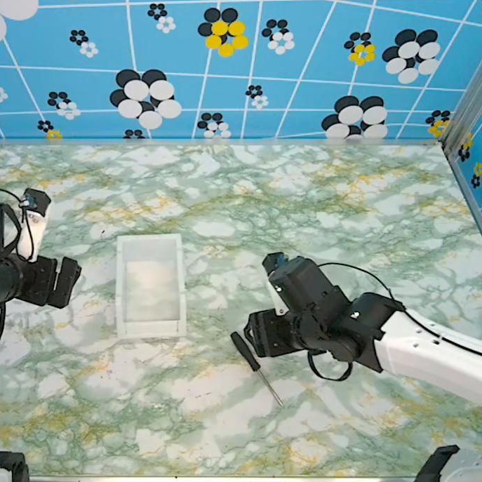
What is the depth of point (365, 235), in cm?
105.7
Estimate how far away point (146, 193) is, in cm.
113.7
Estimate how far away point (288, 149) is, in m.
1.216
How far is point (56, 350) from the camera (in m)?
0.911
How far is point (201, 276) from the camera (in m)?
1.004
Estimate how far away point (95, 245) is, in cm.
105.1
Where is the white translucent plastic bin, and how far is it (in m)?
(151, 288), 0.982 m
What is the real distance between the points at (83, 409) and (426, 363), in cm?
54.4
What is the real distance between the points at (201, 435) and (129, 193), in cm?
51.2
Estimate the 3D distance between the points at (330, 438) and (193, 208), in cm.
50.2
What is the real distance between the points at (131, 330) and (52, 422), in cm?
18.9
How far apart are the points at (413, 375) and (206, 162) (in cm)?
71.1
